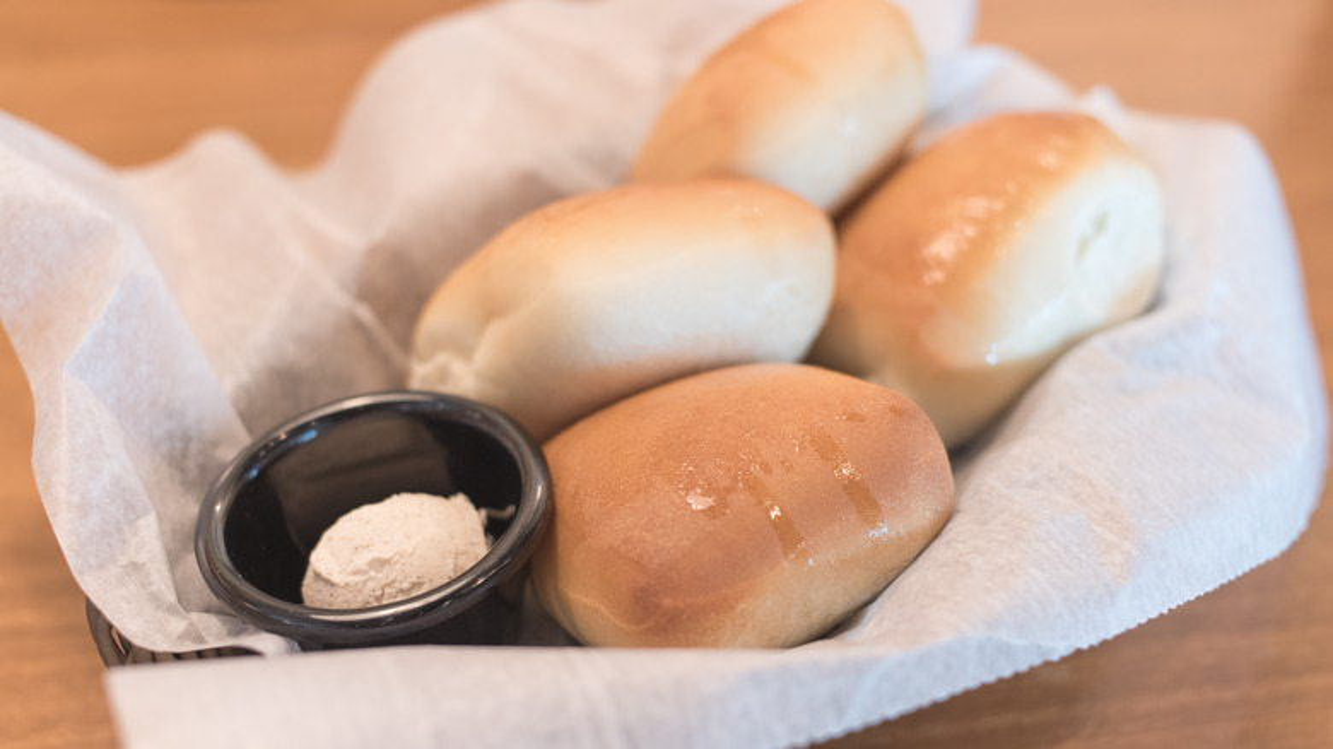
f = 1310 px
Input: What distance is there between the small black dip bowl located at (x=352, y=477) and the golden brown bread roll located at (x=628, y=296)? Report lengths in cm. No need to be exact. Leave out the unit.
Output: 7
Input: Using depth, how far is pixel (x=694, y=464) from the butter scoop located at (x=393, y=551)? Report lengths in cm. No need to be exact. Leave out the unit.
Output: 6
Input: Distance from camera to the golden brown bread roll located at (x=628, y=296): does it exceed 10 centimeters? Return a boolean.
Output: true
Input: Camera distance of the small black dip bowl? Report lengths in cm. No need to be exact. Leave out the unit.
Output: 27
